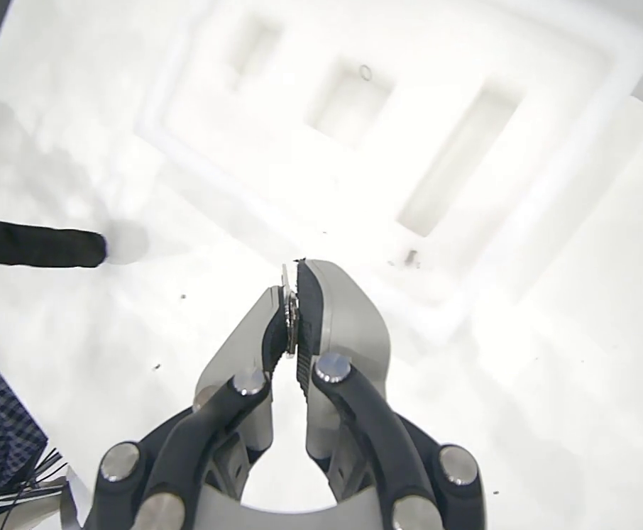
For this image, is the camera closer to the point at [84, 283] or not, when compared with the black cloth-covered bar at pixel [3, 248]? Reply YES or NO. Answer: NO
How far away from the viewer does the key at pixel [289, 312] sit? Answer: About 11.4 centimetres
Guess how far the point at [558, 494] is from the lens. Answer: About 22.2 centimetres
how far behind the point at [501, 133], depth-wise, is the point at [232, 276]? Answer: About 9.6 centimetres
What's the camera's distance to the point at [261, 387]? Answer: About 8.1 centimetres
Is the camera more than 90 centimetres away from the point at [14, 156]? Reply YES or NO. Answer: NO
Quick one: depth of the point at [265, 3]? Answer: About 25.4 centimetres
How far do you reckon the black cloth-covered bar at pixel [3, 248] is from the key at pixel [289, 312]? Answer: About 25.7 centimetres
